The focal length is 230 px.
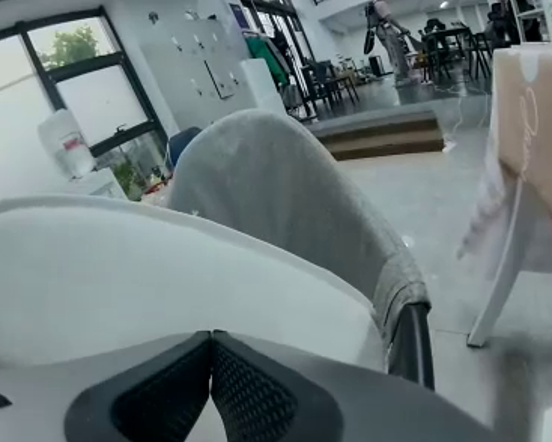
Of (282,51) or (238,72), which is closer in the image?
(238,72)

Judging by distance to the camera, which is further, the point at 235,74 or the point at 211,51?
the point at 235,74

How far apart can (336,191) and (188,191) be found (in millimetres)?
273

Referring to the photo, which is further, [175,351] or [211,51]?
[211,51]

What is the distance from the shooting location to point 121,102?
1.768 metres

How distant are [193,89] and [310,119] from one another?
77.91 inches

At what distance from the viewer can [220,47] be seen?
1.983 m

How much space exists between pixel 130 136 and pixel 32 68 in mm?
1143

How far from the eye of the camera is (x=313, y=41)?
4386 millimetres

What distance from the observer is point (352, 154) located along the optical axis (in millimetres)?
2221

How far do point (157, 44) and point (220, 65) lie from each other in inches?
25.73

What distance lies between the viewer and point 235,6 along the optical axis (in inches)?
109.93

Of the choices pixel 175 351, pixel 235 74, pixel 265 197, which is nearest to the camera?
pixel 175 351

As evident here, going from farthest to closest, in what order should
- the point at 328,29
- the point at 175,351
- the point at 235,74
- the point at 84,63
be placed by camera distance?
the point at 328,29
the point at 235,74
the point at 84,63
the point at 175,351

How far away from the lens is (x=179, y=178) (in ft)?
1.348

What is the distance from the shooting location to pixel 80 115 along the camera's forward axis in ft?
4.739

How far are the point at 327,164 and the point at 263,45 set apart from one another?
11.211ft

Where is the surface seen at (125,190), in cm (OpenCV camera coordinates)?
(-144.5, -30.8, 189.2)

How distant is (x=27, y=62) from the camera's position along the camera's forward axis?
3.149 ft

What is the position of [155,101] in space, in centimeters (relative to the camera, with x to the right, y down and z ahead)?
(-118.3, -126.2, 196.9)

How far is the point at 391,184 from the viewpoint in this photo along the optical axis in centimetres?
162.4

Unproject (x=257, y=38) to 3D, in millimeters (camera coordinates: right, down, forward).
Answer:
(-118, -2568, 2741)

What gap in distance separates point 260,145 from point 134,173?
7.085 feet
